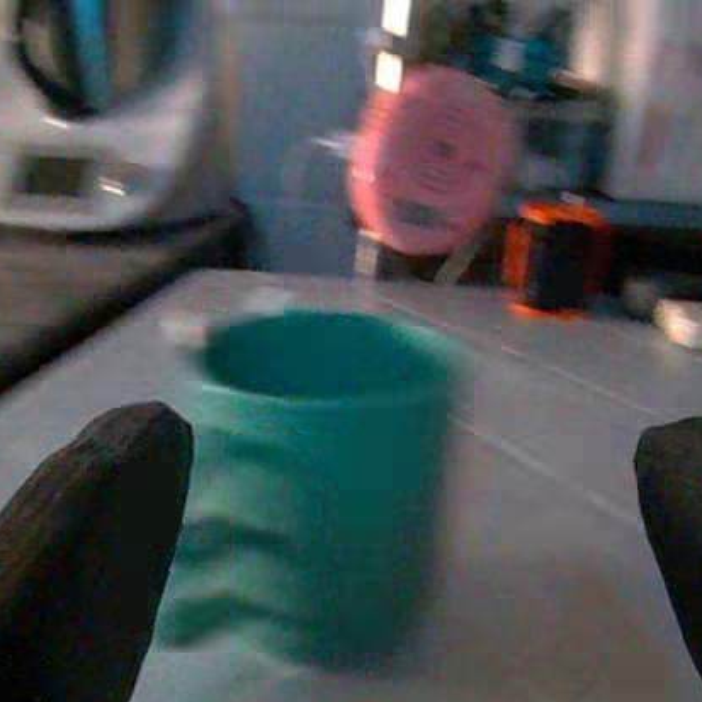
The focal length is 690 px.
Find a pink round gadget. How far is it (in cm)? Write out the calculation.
Position in the image: (434, 140)
Endpoints: (402, 250), (457, 70)
Size in the image = √((457 - 402)² + (250 - 70)²) = 188 px
Real size ≈ 15.1 cm
Depth = focal length × real size / size in the image = 690 × 15.1 / 188 = 55.4 cm
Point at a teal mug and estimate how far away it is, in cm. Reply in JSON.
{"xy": [317, 408], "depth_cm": 16.3}
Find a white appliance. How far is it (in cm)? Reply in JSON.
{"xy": [90, 128], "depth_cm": 76.8}
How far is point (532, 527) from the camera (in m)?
0.283
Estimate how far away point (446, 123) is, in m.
0.566
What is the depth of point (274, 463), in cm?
17.1
